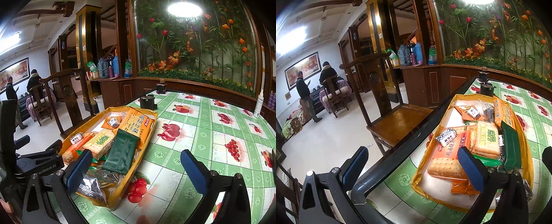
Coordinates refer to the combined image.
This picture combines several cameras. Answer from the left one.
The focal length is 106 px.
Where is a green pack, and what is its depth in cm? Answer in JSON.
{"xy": [120, 155], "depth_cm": 19.3}
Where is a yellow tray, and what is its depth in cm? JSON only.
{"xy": [152, 127], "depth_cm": 25.7}
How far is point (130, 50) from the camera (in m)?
1.35
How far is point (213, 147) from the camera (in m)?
0.23
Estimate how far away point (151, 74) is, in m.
1.37
